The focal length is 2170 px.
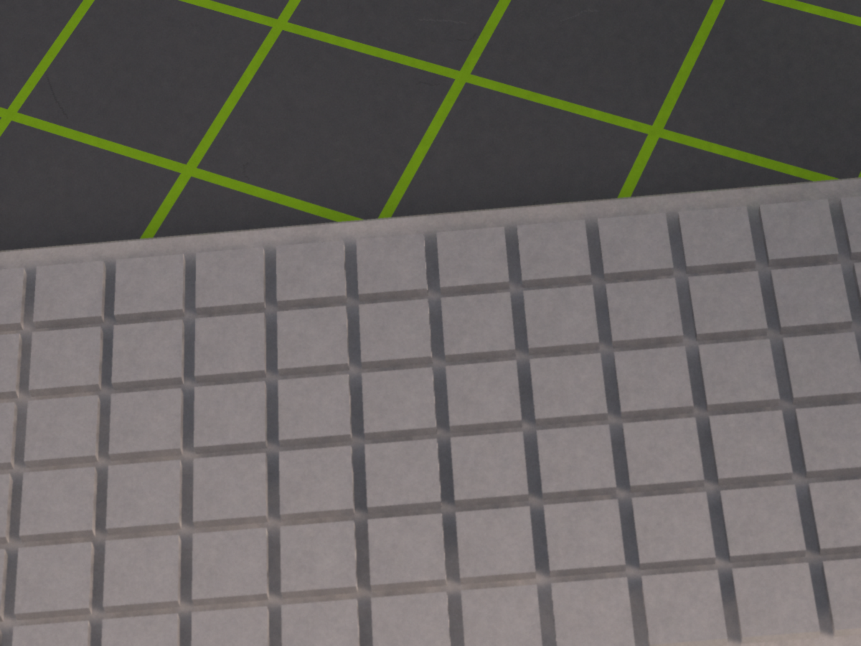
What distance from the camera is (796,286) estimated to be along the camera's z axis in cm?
49.5

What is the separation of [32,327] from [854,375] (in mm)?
189

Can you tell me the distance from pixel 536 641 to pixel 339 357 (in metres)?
0.08

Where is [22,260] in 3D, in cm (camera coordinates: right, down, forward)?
(-9.7, -1.5, 51.9)

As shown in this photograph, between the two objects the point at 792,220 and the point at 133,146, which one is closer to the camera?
the point at 792,220

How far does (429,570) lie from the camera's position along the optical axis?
460mm

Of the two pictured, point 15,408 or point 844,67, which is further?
point 844,67

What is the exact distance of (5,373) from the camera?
49.7 cm

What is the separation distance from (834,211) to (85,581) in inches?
7.59

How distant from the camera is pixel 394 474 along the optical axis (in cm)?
47.4

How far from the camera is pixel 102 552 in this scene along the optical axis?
47.1 centimetres

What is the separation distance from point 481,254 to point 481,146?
50mm

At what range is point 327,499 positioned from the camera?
1.547ft

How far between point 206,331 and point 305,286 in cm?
2.5

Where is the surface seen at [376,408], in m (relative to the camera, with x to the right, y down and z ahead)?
(-0.012, 0.019, 0.484)

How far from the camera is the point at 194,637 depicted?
0.46 metres

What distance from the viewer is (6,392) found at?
49.4 centimetres

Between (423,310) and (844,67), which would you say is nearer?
(423,310)

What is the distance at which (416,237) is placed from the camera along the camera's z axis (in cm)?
51.1

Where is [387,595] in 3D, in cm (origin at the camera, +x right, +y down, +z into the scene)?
(-0.9, 5.8, 46.1)

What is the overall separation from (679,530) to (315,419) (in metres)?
0.09
